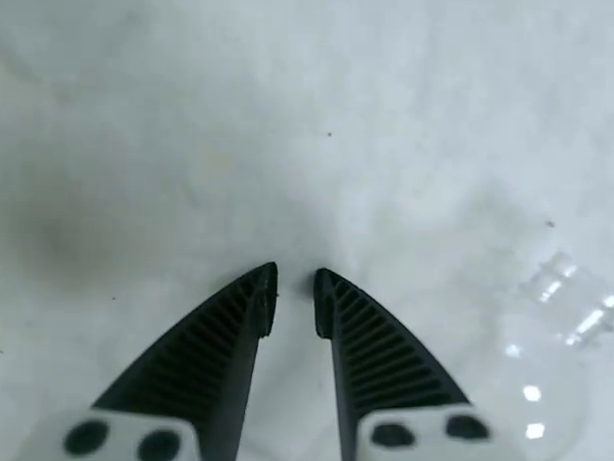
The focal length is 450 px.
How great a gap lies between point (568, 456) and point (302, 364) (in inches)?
3.93

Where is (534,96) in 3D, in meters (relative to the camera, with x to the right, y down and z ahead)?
(0.058, -0.034, 0.116)

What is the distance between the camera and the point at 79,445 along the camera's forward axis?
0.071 metres

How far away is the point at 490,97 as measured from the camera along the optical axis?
11.6 cm

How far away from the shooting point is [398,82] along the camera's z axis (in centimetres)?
11.4

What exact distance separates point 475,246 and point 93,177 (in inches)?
4.21

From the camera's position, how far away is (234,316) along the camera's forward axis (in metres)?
0.111

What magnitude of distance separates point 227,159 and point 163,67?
0.027 meters

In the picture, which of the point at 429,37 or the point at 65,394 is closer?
the point at 429,37

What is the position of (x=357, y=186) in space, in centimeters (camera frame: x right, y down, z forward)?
(1.4, -1.2, 12.4)

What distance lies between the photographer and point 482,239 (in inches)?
5.11

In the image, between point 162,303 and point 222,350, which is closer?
point 222,350

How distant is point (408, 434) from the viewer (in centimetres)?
7.5

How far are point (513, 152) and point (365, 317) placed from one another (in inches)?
2.34

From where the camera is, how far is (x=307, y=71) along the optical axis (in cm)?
11.2

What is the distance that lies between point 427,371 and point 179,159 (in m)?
0.080

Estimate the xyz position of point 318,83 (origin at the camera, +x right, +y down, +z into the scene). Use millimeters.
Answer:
(3, -37, 114)

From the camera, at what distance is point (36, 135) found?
116mm

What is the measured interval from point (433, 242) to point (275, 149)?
0.052 m

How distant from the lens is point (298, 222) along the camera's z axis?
0.127 meters
